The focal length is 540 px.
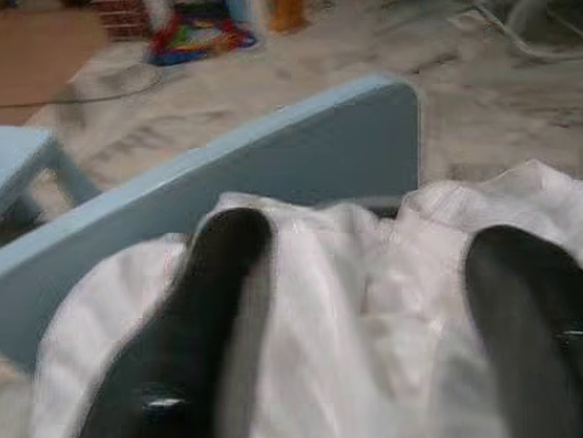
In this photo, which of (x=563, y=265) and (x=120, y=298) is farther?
(x=120, y=298)

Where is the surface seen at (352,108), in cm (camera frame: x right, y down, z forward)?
(4.6, -8.4, 40.8)

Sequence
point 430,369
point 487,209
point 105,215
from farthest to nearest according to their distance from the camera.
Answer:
1. point 105,215
2. point 487,209
3. point 430,369

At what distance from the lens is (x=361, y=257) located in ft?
0.74

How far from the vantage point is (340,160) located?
422 mm

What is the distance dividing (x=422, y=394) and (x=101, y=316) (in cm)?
18.1

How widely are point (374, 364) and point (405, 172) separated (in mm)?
310

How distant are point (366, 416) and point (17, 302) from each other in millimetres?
252

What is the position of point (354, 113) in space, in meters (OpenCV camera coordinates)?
(0.049, -0.081, 0.412)

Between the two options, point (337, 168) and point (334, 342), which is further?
point (337, 168)

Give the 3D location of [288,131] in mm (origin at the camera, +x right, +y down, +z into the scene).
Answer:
(-2, -63, 387)

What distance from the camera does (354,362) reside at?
7.14 inches

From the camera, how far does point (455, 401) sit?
0.571 feet

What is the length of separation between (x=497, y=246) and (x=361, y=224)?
0.547 ft

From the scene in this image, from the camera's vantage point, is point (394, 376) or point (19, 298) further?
point (19, 298)

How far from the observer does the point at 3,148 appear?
3.669 ft

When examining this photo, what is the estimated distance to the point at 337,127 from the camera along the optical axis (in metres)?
0.41

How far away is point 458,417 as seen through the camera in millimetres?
171

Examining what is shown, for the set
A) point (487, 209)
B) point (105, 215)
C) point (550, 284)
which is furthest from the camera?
point (105, 215)

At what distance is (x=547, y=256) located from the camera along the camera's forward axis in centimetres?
8.1

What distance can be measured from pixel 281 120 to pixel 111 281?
167mm

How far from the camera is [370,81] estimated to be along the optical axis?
42.5cm

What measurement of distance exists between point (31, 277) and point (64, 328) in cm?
5.9
